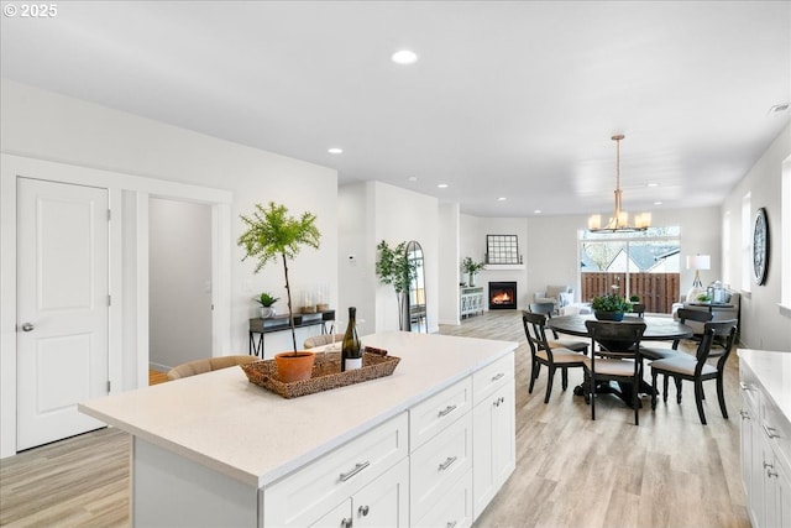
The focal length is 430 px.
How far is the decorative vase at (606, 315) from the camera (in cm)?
431.6
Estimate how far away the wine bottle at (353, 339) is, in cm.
188.8
